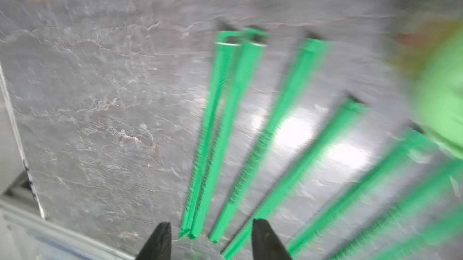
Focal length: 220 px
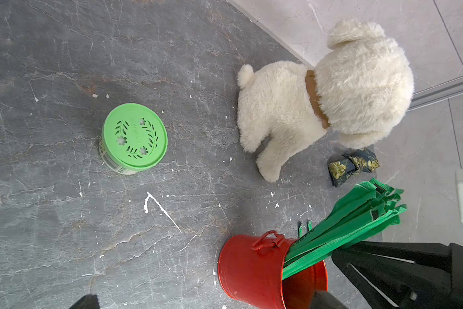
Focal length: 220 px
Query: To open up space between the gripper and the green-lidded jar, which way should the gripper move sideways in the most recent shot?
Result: right
